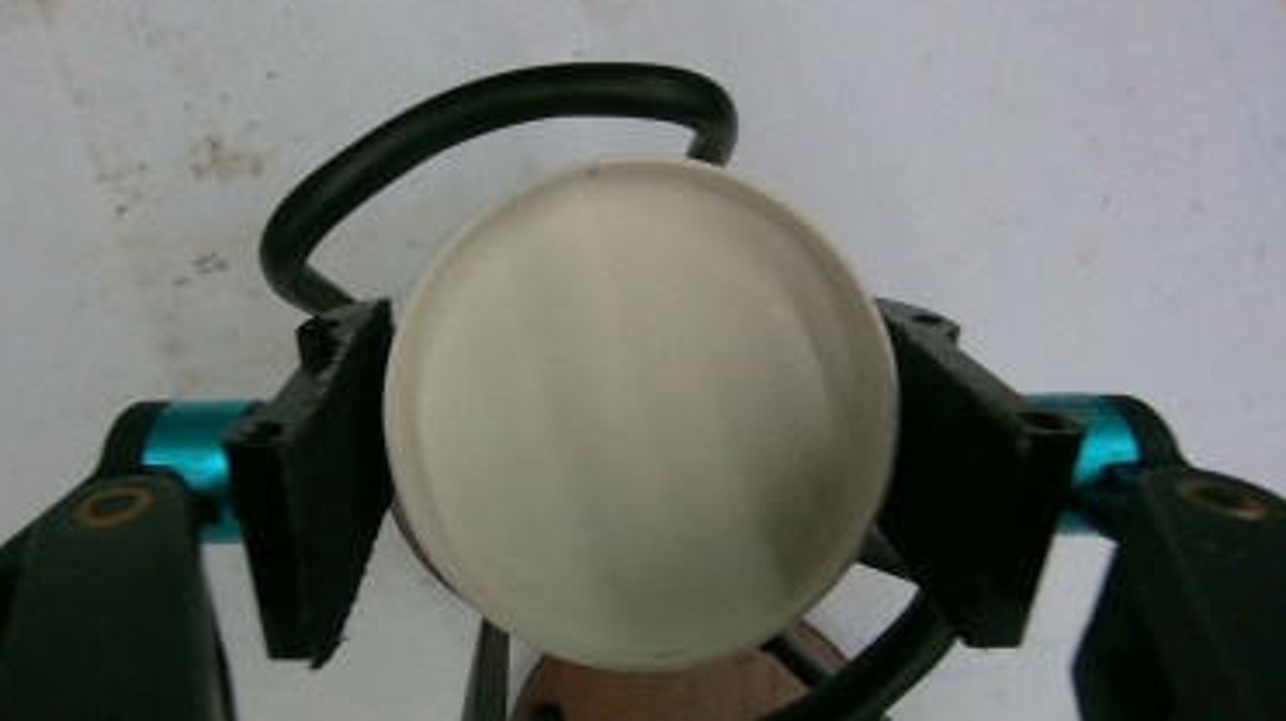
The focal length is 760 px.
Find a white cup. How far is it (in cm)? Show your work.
Pixel: (643, 393)
Edges: (386, 412), (896, 412)
Apparent size = 896 − 386 = 510 px
True size ≈ 5.6 cm
Depth = focal length × true size ÷ apparent size = 760 × 5.6 ÷ 510 = 8.3 cm
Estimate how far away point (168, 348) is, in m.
0.22
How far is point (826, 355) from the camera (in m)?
0.08
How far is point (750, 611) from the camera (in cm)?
8.4
